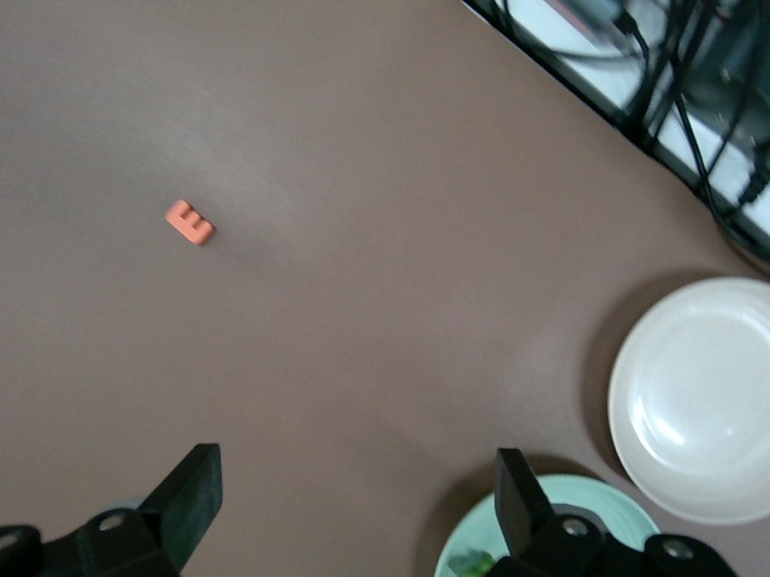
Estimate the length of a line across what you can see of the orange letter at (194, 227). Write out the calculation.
Physical span ≈ 3.7 cm
Edges: (171, 206), (208, 239)
Span in pixels = √((208 - 171)² + (239 - 206)²) = 50 px
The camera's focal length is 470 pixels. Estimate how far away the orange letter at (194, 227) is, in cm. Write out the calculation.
Depth = focal length · physical span / span in pixels = 470 · 3.7 / 50 = 34.8 cm
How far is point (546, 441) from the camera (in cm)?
39.0
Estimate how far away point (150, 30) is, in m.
0.36
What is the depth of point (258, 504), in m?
0.38
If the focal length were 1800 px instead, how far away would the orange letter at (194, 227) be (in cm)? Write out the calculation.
Depth = focal length · physical span / span in pixels = 1800 · 3.7 / 50 = 133.2 cm
